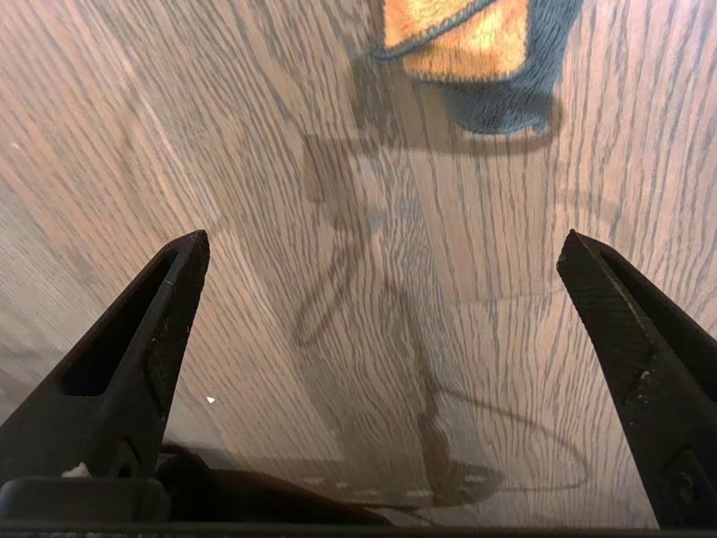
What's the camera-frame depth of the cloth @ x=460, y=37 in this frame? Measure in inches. About 7.1in.
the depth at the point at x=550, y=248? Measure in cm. About 27.7cm.
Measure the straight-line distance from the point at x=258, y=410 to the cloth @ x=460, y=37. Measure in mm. About 347mm.
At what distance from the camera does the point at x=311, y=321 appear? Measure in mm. About 338mm.
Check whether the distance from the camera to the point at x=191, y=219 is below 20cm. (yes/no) No.
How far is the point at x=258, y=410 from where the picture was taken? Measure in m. About 0.423m.
